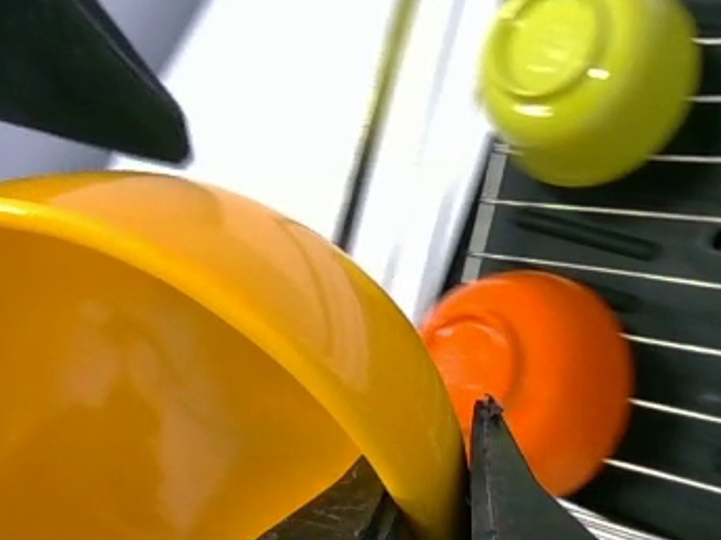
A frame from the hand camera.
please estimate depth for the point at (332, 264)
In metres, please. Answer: 0.129 metres
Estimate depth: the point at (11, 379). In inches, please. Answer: 6.5 inches
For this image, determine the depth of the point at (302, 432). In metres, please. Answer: 0.174 metres
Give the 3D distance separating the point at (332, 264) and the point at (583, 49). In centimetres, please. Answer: 28.6 centimetres
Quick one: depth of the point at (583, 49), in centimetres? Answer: 37.5 centimetres
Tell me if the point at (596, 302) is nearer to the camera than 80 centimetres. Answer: yes
